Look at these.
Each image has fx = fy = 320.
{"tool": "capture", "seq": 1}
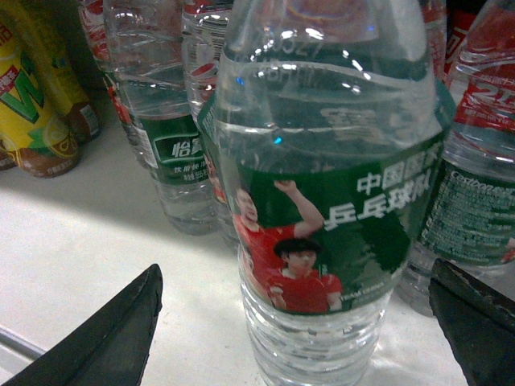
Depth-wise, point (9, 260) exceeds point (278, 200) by eight inches.
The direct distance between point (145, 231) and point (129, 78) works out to six inches.
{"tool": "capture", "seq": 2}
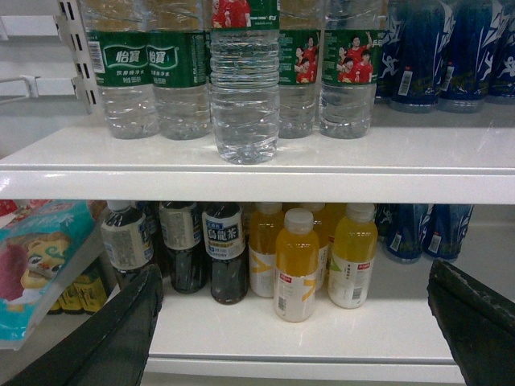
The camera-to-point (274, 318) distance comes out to twenty-one inches.
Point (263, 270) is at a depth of twenty-one inches.
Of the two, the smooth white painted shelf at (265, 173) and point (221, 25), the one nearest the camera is point (221, 25).
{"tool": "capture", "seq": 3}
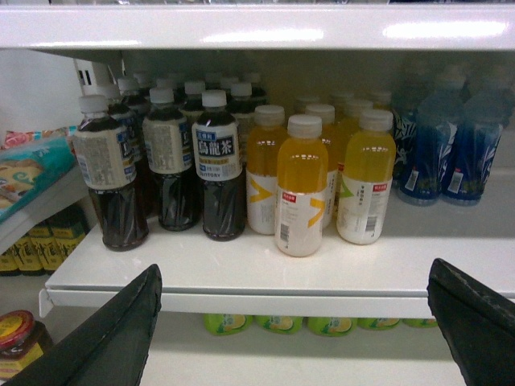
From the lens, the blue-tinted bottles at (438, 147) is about twenty-one inches away.
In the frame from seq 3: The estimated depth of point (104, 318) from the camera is three inches.
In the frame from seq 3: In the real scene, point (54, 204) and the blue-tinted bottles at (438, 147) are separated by twenty-five inches, point to point.
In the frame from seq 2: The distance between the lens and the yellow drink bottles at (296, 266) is eighteen inches.
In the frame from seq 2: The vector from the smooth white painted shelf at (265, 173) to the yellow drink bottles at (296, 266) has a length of eight inches.
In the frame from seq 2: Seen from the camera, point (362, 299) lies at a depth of twenty-one inches.
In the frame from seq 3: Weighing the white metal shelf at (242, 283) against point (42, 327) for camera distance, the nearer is the white metal shelf at (242, 283).
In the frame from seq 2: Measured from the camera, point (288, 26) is thirteen inches away.
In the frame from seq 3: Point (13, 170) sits eighteen inches from the camera.
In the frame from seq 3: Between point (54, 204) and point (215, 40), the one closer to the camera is point (215, 40).
